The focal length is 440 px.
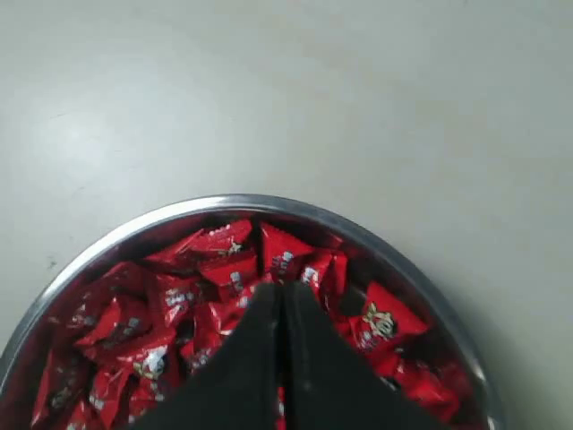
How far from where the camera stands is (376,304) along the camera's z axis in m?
0.198

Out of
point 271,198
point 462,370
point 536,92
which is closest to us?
point 462,370

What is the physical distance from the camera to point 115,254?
218mm

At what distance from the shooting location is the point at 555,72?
229 millimetres

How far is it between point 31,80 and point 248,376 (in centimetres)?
30.4

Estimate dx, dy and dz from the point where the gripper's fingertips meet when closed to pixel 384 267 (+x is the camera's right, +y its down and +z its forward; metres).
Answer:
(0.043, -0.002, 0.070)

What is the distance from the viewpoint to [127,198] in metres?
0.265

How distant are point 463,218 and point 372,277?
0.060 meters

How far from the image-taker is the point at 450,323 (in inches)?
6.98

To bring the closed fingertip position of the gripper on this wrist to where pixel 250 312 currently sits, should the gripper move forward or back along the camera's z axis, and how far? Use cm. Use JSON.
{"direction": "back", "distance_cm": 2.3}

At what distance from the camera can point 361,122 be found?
245 millimetres

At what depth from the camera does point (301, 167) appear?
0.247 meters

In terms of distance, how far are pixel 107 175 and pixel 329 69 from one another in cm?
14.8

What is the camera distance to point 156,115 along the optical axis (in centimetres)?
27.5

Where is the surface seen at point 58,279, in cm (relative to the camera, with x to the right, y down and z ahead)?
(-11.0, 4.0, 21.6)

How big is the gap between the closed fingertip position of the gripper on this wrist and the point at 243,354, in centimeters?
4.0

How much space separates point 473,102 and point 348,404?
8.19 inches

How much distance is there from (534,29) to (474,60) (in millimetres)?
34

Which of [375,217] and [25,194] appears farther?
[25,194]

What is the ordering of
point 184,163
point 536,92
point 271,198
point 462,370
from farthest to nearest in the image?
point 184,163 > point 536,92 > point 271,198 > point 462,370

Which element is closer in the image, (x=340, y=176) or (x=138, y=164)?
(x=340, y=176)

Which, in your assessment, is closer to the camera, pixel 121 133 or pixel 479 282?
pixel 479 282

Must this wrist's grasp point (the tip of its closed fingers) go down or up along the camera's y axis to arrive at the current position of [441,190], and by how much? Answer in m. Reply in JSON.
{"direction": "up", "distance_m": 0.035}

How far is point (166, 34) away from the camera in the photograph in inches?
11.35

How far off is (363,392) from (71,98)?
11.28 inches

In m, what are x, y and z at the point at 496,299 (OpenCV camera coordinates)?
(0.100, 0.049, 0.211)

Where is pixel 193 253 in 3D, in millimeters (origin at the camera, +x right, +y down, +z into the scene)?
(-45, 28, 217)
